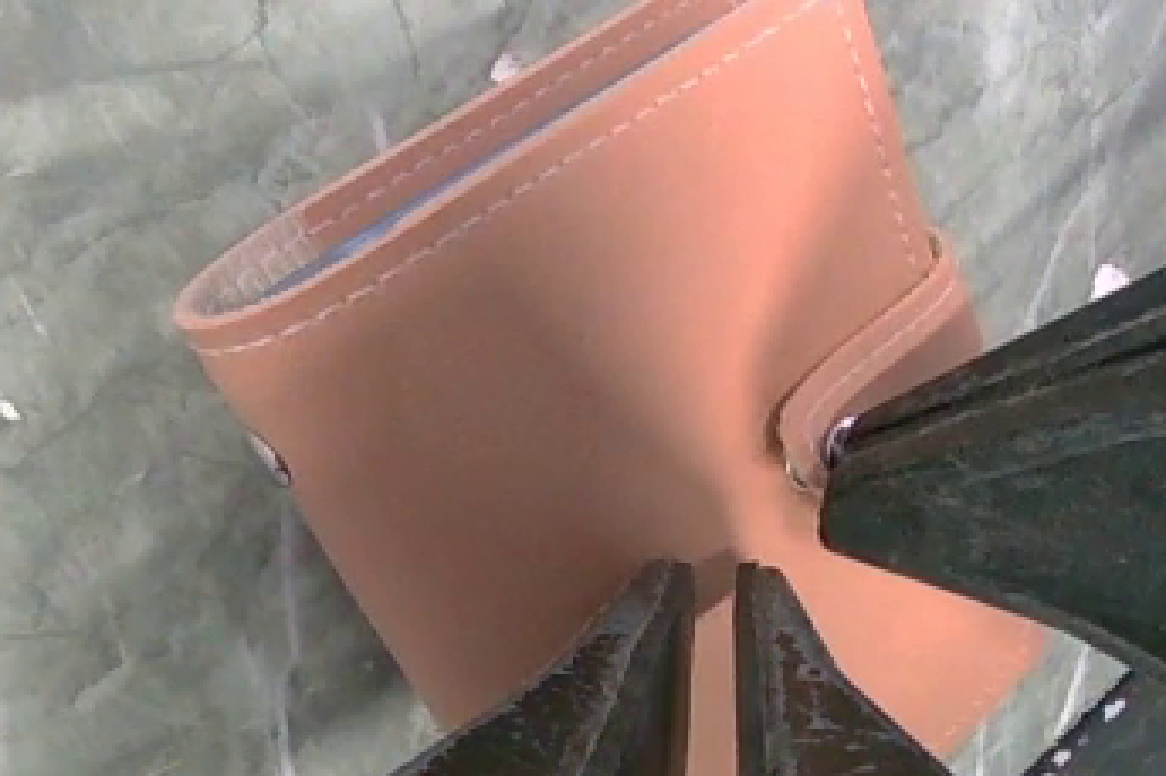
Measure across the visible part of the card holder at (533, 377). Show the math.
Real size ≈ 7.8 cm
Edge pixels: (396, 659), (965, 290)
Size in pixels = √((965 - 396)² + (659 - 290)²) = 678 px
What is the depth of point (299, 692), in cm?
14.4
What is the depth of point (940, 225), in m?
0.18
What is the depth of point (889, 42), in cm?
16.9
